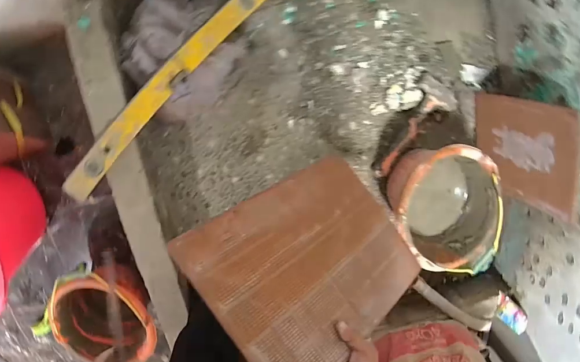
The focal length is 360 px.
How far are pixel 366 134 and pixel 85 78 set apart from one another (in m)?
0.633

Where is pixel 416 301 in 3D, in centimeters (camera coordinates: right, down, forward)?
(39.4, 33.9, 97.9)

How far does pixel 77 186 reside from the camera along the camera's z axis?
1.872 feet

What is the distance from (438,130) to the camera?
0.926 m

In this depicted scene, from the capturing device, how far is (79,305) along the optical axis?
2.746 feet

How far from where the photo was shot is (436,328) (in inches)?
32.15

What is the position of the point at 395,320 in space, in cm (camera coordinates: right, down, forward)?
(31.4, 37.6, 92.2)

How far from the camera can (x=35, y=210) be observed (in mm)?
770

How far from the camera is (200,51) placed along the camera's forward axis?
64.6 centimetres

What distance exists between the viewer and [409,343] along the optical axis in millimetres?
755

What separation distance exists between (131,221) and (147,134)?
0.196 m

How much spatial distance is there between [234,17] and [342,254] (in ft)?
1.644

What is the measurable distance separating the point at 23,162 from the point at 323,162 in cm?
79.4

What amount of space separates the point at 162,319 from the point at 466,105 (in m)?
0.943

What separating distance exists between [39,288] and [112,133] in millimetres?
704

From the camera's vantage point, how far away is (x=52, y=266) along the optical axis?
86.6 cm

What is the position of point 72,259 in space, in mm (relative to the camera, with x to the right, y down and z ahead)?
(-622, 217, 874)

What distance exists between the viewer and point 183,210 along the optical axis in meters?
0.800
